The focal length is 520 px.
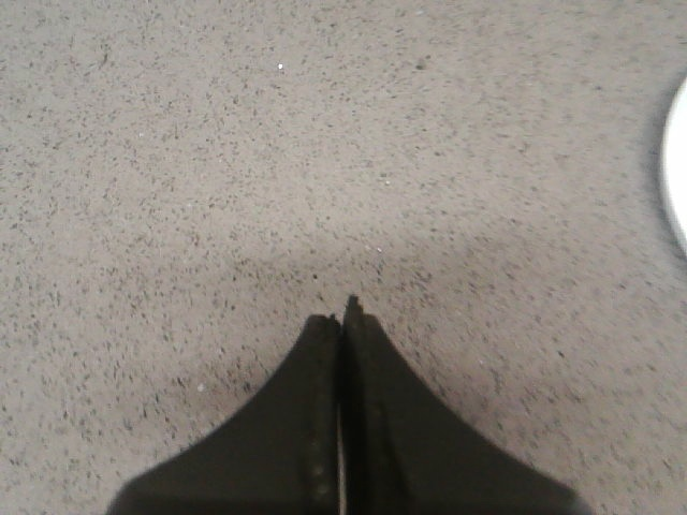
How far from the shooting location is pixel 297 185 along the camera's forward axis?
28.2 cm

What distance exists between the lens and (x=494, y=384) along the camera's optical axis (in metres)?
0.25

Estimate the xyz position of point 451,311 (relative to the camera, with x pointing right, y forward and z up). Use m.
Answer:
(0.052, 0.257, -0.038)

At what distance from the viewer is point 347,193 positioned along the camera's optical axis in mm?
279

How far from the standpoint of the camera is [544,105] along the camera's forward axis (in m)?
0.29

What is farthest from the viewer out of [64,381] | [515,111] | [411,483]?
[515,111]

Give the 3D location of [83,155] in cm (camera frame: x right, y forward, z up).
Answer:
(-14.4, 29.2, 4.3)

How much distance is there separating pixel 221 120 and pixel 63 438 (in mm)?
177

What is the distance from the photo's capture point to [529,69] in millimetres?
298

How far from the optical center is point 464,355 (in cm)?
25.0

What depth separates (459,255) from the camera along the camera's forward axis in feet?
0.87

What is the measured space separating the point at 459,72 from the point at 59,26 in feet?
0.79

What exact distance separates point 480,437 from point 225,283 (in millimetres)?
207

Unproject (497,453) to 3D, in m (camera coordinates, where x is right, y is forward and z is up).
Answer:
(0.020, 0.070, -0.029)

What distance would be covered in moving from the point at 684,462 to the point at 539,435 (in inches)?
2.49

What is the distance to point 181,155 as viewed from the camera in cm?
29.0

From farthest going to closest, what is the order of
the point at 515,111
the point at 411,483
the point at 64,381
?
the point at 515,111, the point at 64,381, the point at 411,483

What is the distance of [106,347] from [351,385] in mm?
196

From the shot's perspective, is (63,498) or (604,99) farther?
(604,99)

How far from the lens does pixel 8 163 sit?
292mm

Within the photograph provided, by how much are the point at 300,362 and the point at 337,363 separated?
11mm

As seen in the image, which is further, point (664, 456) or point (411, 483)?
point (664, 456)

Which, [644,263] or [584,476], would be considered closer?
[584,476]
